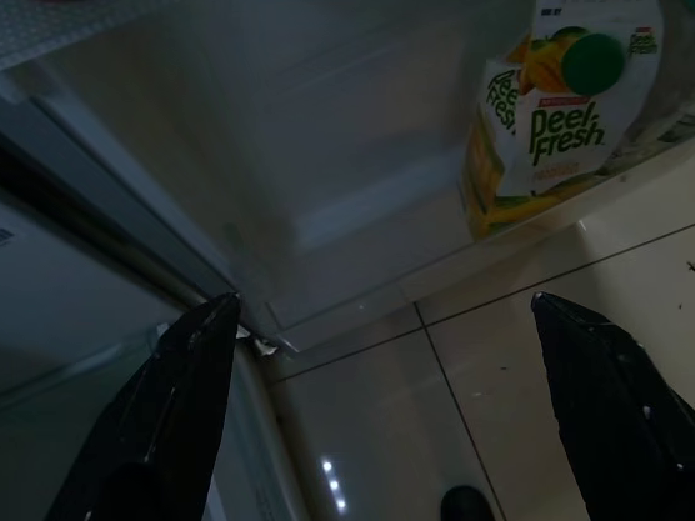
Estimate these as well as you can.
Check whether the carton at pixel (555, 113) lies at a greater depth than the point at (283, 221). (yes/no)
no
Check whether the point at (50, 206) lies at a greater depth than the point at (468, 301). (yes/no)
no
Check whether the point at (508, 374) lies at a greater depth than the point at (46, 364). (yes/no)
yes
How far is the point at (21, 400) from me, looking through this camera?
Somewhere near 42.6 cm.
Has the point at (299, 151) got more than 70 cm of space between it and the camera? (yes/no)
no
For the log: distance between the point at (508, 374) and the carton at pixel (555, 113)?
Just about 49.8 cm.
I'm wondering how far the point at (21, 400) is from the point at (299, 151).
Roughly 30.7 cm.
